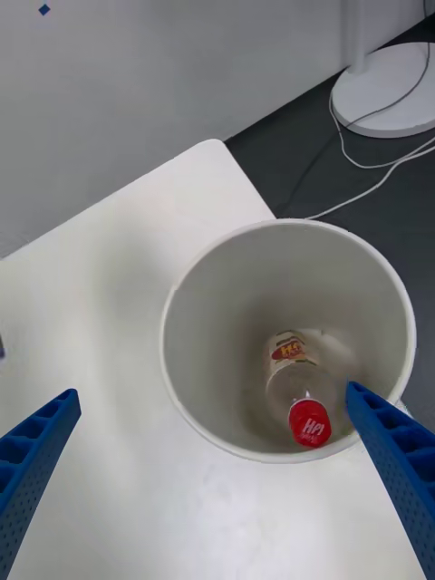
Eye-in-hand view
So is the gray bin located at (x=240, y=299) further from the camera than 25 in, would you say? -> no
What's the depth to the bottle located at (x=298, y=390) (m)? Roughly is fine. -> about 0.32 m
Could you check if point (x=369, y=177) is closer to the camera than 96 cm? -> no
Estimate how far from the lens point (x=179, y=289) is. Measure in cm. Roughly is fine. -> about 34 cm
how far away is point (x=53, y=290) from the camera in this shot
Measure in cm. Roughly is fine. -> about 72 cm
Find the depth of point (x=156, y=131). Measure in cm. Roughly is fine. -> about 164 cm
